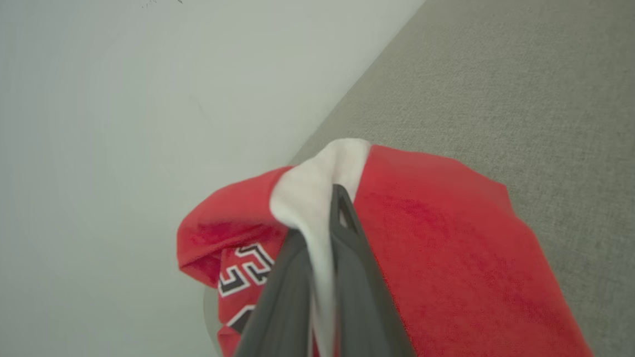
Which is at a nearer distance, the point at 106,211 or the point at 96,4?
the point at 96,4

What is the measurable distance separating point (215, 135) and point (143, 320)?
0.301m

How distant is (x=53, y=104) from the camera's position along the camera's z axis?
0.878 feet

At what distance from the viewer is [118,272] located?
1.173 ft

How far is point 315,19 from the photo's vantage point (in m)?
0.427

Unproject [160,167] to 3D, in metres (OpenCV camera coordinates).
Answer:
(-0.203, -0.015, 0.353)

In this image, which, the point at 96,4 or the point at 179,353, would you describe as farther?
the point at 179,353

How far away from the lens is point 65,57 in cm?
26.2

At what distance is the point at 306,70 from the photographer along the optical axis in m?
0.443

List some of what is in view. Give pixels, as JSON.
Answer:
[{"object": "grey seat", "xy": [538, 97]}]

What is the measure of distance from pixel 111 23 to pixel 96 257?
0.277m

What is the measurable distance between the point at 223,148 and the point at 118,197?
146 millimetres

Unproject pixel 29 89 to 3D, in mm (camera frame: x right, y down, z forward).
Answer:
(-282, -87, 252)

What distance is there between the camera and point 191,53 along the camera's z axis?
334mm

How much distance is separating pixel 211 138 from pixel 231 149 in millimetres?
35

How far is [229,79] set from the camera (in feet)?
1.226

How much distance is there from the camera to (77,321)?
0.342 metres

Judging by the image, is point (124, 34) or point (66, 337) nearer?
point (124, 34)
